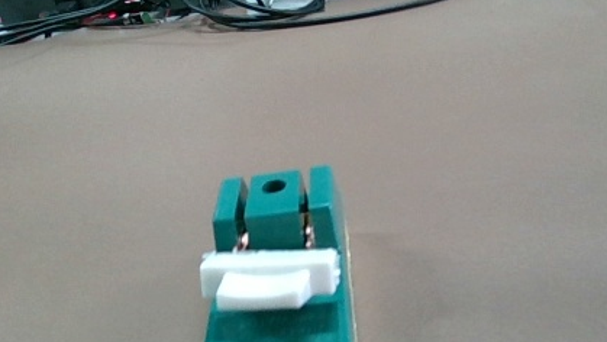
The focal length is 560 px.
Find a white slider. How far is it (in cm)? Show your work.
Location: (267, 278)
Edge pixels: (202, 282), (339, 278)
Apparent span = sqrt((339 - 202)^2 + (282 - 278)^2) = 137 px
Actual span ≈ 3.9 cm
Depth = focal length * actual span / apparent span = 560 * 3.9 / 137 = 15.9 cm
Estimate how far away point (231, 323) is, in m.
0.169
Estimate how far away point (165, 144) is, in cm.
35.4
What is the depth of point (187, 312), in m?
0.223
